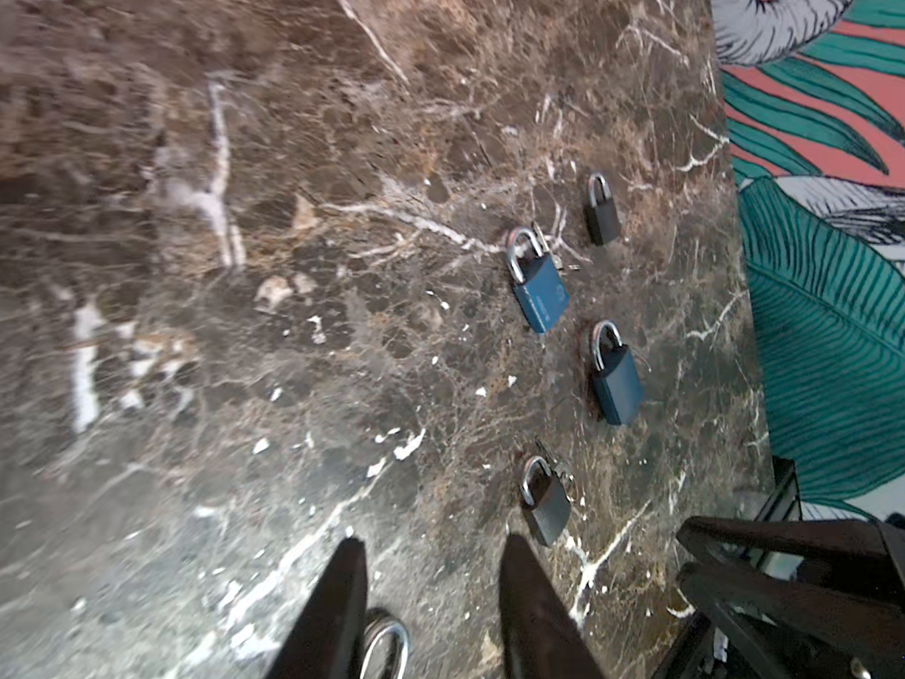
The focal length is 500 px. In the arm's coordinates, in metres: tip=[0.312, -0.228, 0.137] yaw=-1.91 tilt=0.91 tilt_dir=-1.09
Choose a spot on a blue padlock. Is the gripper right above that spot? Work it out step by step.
Blue padlock: at (615, 369)
Where the gripper would land: (199, 462)
Error right in the picture ≈ 0.284 m
Error up in the picture ≈ 0.028 m
Picture right, in the arm's axes = (cos(yaw), sin(yaw)) = (cos(-1.91), sin(-1.91)) = (-0.333, -0.943)
Picture up, in the arm's axes = (-sin(yaw), cos(yaw)) = (0.943, -0.333)
Move = error right * picture right + error up * picture up = 0.284 * (-0.333, -0.943) + 0.028 * (0.943, -0.333) = (-0.068, -0.277) m
Target = tip + move = (0.312, -0.228) + (-0.068, -0.277) = (0.244, -0.505) m
Length of the move = sqrt((-0.068)^2 + (-0.277)^2) = 0.285 m
Lined up (within 0.02 m)? 0.285 >= 0.02, so no
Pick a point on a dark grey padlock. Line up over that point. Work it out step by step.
Dark grey padlock: at (541, 491)
Where the gripper would land: (199, 462)
Error right in the picture ≈ 0.204 m
Error up in the picture ≈ -0.041 m
Picture right, in the arm's axes = (cos(yaw), sin(yaw)) = (cos(-1.91), sin(-1.91)) = (-0.333, -0.943)
Picture up, in the arm's axes = (-sin(yaw), cos(yaw)) = (0.943, -0.333)
Move = error right * picture right + error up * picture up = 0.204 * (-0.333, -0.943) + (-0.041) * (0.943, -0.333) = (-0.107, -0.179) m
Target = tip + move = (0.312, -0.228) + (-0.107, -0.179) = (0.205, -0.407) m
Length of the move = sqrt((-0.107)^2 + (-0.179)^2) = 0.209 m
Lined up before the move (within 0.02 m)? 0.209 >= 0.02, so no
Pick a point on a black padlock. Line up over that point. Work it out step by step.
Black padlock: at (600, 211)
Where the gripper would land: (199, 462)
Error right in the picture ≈ 0.277 m
Error up in the picture ≈ 0.138 m
Picture right, in the arm's axes = (cos(yaw), sin(yaw)) = (cos(-1.91), sin(-1.91)) = (-0.333, -0.943)
Picture up, in the arm's axes = (-sin(yaw), cos(yaw)) = (0.943, -0.333)
Move = error right * picture right + error up * picture up = 0.277 * (-0.333, -0.943) + 0.138 * (0.943, -0.333) = (0.038, -0.307) m
Target = tip + move = (0.312, -0.228) + (0.038, -0.307) = (0.350, -0.535) m
Length of the move = sqrt(0.038^2 + (-0.307)^2) = 0.309 m
Lined up before the move (within 0.02 m)? 0.309 >= 0.02, so no
